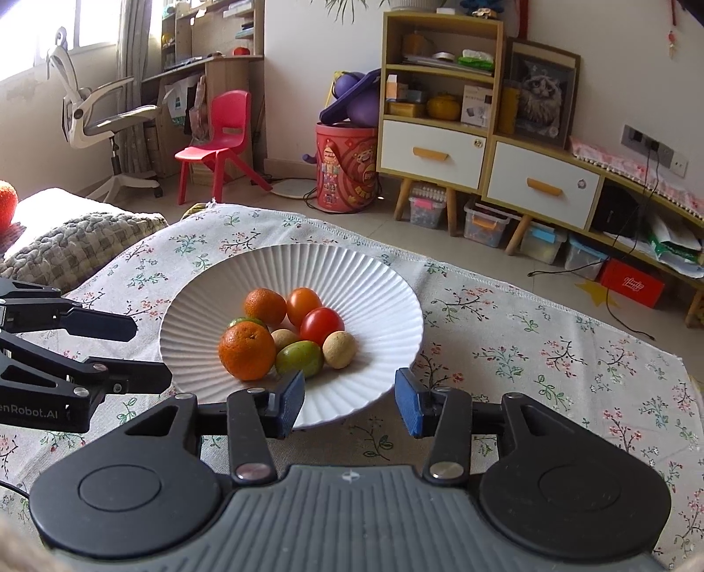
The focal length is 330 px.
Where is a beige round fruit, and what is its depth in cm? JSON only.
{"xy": [339, 349], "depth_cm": 22.7}
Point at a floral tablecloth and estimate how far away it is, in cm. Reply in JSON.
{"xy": [550, 353], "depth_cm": 28.1}
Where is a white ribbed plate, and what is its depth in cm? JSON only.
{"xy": [373, 282], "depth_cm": 29.8}
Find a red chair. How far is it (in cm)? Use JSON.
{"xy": [220, 141], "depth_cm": 130.7}
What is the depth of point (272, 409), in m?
0.092
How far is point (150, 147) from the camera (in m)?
1.633
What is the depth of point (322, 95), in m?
1.311
